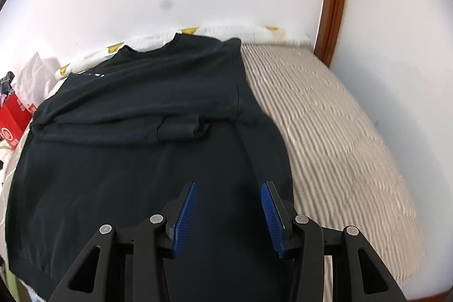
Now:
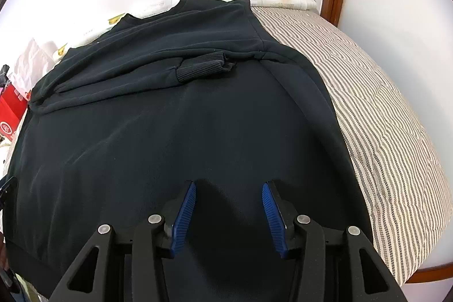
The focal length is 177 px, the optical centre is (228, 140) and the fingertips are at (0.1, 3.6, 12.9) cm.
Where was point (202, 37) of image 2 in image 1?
[185, 92]
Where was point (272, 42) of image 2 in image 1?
[248, 103]
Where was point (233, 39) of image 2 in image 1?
[211, 98]
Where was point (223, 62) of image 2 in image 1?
[197, 127]
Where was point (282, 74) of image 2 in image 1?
[250, 143]
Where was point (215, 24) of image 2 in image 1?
[201, 73]
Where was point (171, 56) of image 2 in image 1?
[154, 114]
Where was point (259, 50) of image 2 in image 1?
[234, 112]
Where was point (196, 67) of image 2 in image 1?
[174, 130]
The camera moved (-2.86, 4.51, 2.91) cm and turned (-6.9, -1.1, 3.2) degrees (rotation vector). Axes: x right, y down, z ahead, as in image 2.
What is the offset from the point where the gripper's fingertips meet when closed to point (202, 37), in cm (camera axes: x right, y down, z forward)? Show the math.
Same point in image 1: (185, 92)
Lens distortion: too large to triangulate
Estimated depth: about 21.2 cm
Right of the camera: about -3.5 cm
Down from the camera: about -14.2 cm
From the fingertips = (right, down, depth) - fingertips = (-3.5, -14.2, 21.2) - (0.1, 3.6, 12.9) = (-3.6, -17.8, 8.3) cm
If I closed now, would that point be between the fingertips? no
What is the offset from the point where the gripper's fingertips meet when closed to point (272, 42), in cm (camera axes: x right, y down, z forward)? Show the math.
Same point in image 1: (248, 103)
Lens distortion: too large to triangulate
Estimated depth: about 18.8 cm
Right of the camera: about 5.5 cm
Down from the camera: about -12.1 cm
From the fingertips = (right, down, depth) - fingertips = (5.5, -12.1, 18.8) - (0.1, 3.6, 12.9) = (5.4, -15.7, 5.9) cm
If I closed now, would that point be between the fingertips? no
